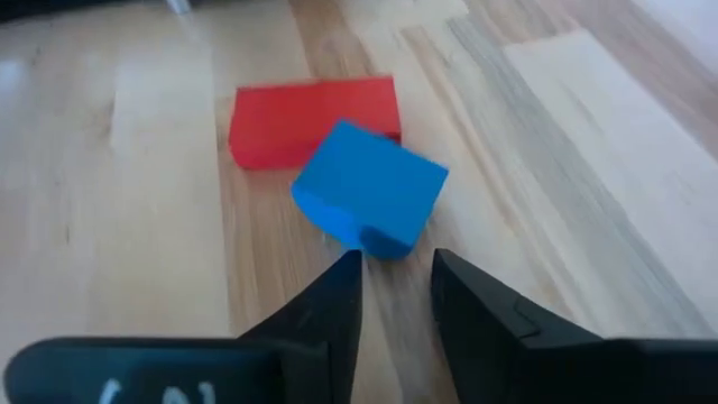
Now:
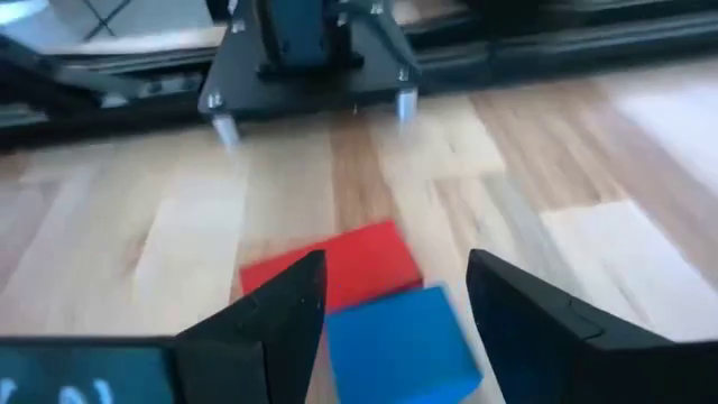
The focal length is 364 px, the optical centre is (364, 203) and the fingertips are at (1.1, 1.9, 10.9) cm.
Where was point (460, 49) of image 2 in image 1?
out of view
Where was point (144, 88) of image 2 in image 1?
out of view
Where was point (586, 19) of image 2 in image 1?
out of view
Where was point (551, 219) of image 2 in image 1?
[512, 52]
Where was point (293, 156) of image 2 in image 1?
[252, 16]
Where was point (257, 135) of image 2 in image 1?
[210, 1]
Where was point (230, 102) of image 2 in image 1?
out of view
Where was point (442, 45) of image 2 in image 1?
out of view
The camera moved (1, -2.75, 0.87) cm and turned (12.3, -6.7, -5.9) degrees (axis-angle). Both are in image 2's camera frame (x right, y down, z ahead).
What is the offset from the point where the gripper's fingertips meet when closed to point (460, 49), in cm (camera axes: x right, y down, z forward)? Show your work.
In image 1: out of view, so can't triangulate
Depth ≈ 21.4 cm
Right of the camera = (x - centre x) · depth / focal length = (460 - 364) · 21.4 / 364 = 5.6 cm
Down from the camera = (y - centre y) · depth / focal length = (49 - 203) · 21.4 / 364 = -9.1 cm
From the fingertips = (right, down, depth) - fingertips = (5.6, -9.1, 21.4) - (1.1, 1.9, 10.9) = (4.5, -11.0, 10.5) cm
Between the fingers? no
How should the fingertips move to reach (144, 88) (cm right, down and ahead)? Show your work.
In image 1: out of view, so can't triangulate
Depth ≈ 21.2 cm
Right of the camera ≈ -13.0 cm
Down from the camera ≈ -6.8 cm
From the fingertips = (right, down, depth) - fingertips = (-13.0, -6.8, 21.2) - (1.1, 1.9, 10.9) = (-14.1, -8.7, 10.3) cm
Between the fingers? no
